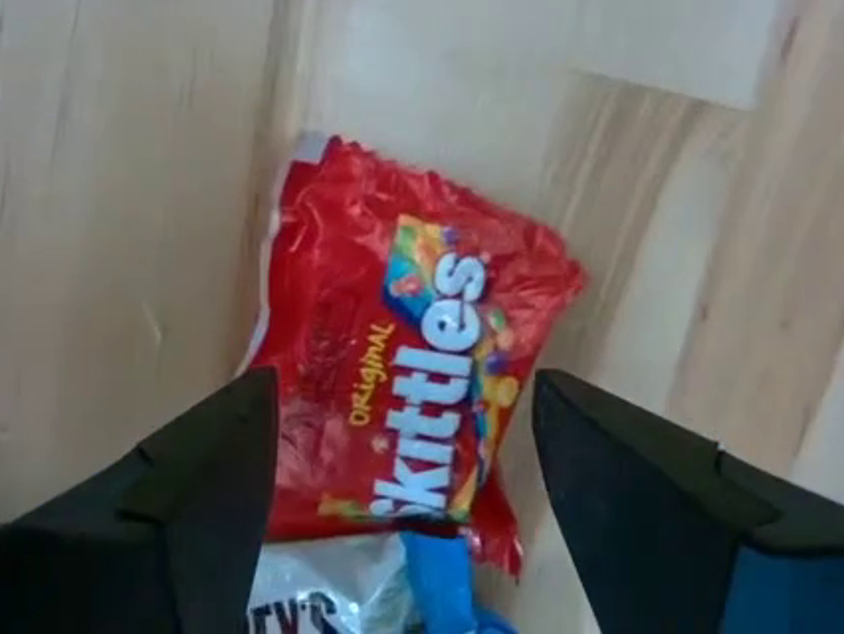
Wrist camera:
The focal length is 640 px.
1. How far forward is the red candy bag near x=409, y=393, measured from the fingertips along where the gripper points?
0.006 m.
